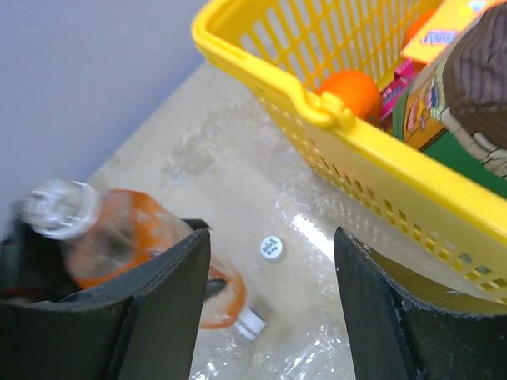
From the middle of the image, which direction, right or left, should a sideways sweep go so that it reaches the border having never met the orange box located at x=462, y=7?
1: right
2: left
2: left
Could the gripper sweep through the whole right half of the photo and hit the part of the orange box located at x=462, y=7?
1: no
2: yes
2: yes
